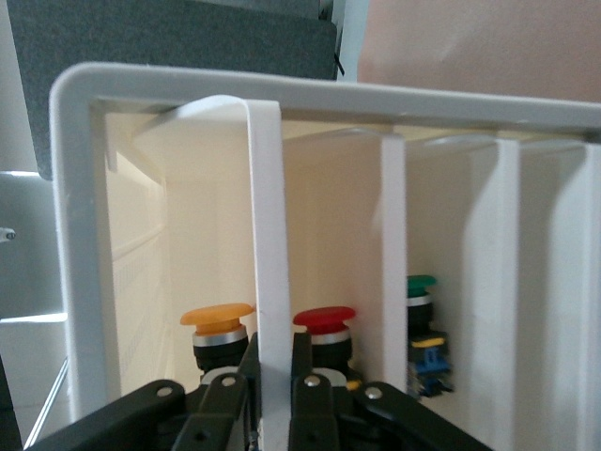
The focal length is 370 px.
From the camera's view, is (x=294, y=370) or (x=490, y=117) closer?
(x=294, y=370)

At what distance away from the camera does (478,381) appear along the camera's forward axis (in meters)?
0.214

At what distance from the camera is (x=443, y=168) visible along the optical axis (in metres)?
0.229

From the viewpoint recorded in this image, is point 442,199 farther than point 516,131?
Yes

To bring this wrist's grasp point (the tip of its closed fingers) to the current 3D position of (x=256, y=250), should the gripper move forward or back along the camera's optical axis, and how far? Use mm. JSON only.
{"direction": "back", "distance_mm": 34}

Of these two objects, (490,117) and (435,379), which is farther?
(435,379)

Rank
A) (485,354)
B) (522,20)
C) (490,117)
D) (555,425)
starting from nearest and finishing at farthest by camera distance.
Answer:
(490,117), (485,354), (555,425), (522,20)

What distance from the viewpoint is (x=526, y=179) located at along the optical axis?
23.0 cm

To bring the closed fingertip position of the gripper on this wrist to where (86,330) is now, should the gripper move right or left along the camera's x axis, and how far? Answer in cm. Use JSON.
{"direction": "left", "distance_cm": 6.7}

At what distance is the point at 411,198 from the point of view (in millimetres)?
259

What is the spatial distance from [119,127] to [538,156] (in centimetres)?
23.4

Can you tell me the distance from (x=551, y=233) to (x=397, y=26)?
35.3cm

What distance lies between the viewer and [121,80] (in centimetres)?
13.1

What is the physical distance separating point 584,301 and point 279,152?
0.209 metres

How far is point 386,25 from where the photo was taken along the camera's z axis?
0.493m

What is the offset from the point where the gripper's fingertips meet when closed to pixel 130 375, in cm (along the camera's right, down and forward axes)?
(-7.5, 1.0, 1.5)

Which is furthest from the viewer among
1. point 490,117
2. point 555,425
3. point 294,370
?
point 555,425

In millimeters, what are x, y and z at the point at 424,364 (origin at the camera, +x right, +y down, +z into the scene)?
(80, 88, 238)

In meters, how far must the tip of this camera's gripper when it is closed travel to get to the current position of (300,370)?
0.040

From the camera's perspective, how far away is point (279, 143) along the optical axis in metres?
0.131

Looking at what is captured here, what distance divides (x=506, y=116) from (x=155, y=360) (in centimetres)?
27.5

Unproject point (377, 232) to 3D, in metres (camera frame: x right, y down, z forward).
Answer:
(0.037, 0.002, 0.181)

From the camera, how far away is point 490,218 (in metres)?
0.199

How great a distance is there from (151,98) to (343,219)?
0.402 ft

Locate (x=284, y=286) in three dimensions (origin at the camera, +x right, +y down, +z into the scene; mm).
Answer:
(-7, 21, 133)

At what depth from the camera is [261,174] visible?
0.130 metres

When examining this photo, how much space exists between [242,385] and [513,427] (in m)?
0.170
